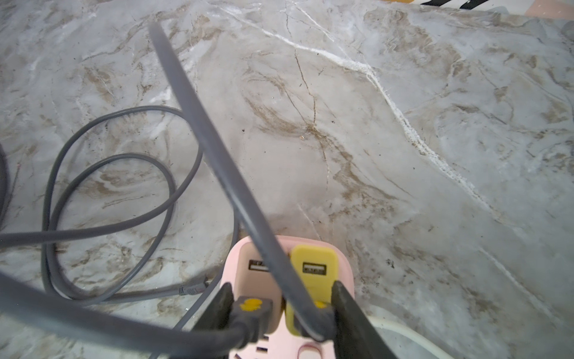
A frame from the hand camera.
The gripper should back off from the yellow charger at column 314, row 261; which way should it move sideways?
left
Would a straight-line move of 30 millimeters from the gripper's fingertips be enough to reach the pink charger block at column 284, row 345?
nope
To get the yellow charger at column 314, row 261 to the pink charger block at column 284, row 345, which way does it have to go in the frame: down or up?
down
